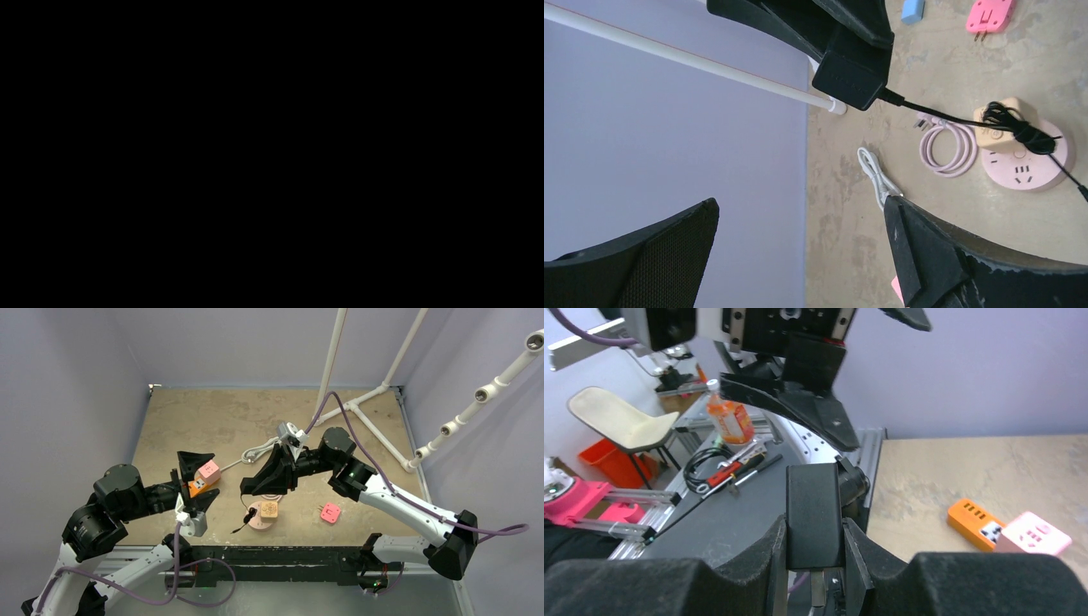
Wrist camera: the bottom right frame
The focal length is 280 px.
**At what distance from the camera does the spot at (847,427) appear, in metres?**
Around 0.22 m.

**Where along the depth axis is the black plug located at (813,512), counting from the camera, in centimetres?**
Around 12 cm.

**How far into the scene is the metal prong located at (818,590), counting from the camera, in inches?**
Around 5 in.

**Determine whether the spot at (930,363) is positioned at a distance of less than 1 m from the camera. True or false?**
True.

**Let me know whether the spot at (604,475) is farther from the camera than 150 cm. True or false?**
True.

